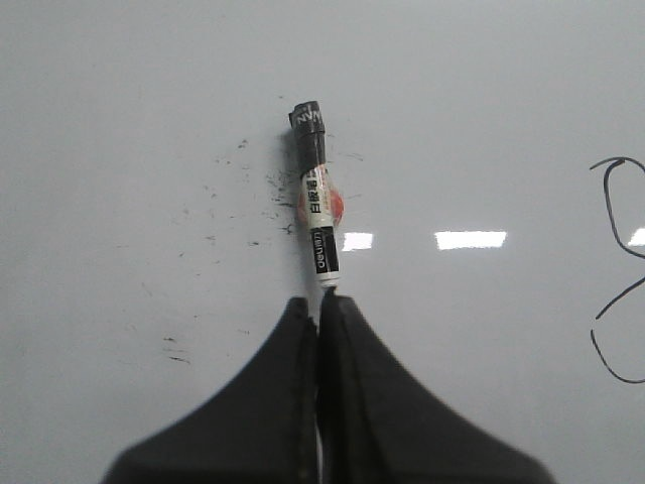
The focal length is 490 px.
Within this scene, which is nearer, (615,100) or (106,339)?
(106,339)

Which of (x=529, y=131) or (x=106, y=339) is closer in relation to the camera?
(x=106, y=339)

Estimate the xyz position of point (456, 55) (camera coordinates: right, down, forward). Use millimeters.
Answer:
(92, -113, 343)

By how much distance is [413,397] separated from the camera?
77mm

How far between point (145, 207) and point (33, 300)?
0.09 metres

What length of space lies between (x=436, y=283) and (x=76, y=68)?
0.28 m

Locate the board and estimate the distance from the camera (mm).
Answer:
[122, 120], 334 mm

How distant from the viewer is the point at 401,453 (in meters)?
0.06

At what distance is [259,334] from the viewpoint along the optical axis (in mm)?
320

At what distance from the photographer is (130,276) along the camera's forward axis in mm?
322

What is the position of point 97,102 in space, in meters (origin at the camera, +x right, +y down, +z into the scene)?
(-0.152, -0.079, 0.335)

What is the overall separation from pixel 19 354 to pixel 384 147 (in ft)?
0.89

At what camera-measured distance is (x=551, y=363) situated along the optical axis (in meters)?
0.32

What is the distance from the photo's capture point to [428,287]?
0.33 meters

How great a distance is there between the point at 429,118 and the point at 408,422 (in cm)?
29.3

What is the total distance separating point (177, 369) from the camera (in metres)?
0.32

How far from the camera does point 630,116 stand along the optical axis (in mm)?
342
